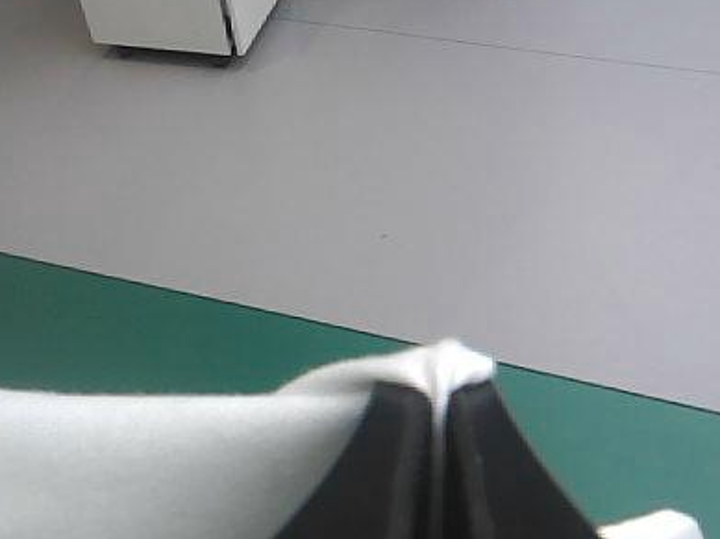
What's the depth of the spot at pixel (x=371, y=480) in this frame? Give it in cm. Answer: roughly 9.2 cm
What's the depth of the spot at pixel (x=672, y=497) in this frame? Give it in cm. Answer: roughly 56.9 cm
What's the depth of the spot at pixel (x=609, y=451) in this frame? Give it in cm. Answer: roughly 59.7 cm
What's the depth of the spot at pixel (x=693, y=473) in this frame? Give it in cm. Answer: roughly 57.9 cm
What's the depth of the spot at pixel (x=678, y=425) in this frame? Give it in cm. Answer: roughly 60.4 cm
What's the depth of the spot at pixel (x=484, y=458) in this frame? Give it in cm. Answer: roughly 9.5 cm
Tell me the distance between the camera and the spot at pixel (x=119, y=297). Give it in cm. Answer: roughly 73.7 cm
